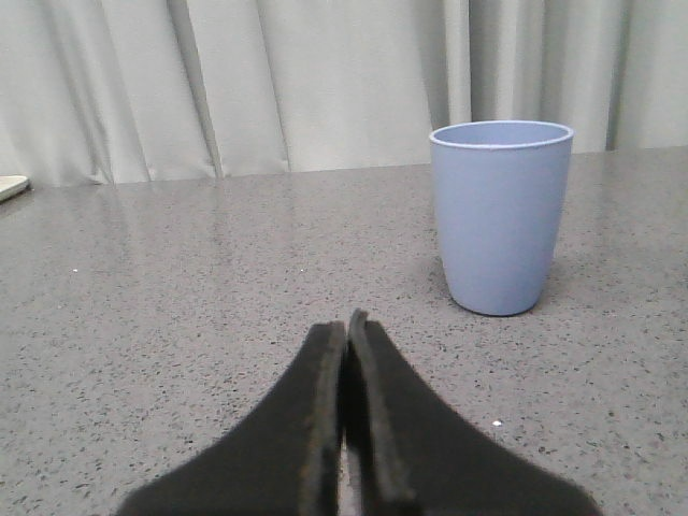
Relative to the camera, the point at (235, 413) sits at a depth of 24.8 cm.
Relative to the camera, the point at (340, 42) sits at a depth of 63.1 cm.
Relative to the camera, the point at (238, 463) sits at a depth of 6.5 cm.
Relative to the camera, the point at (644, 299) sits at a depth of 32.1 cm.
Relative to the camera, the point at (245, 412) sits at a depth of 24.8 cm.
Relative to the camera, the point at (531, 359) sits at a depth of 27.2 cm.
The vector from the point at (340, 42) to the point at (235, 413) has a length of 49.6 cm.
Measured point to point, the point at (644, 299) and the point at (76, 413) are 32.0 cm apart.
